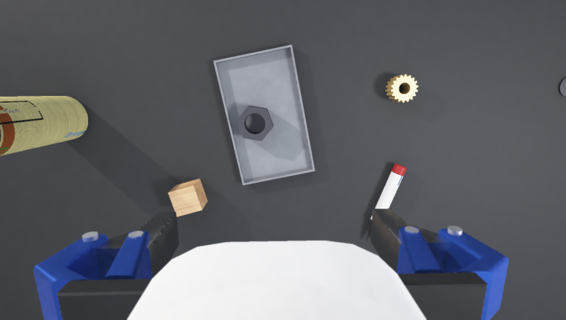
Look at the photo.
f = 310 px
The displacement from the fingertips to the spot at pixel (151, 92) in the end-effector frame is 0.149 meters left, 0.049 meters up and 0.272 meters forward.
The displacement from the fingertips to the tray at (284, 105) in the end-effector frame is 0.012 meters right, 0.033 meters up and 0.267 meters forward.
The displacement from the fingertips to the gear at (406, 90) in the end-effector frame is 0.160 meters right, 0.051 meters up and 0.259 meters forward.
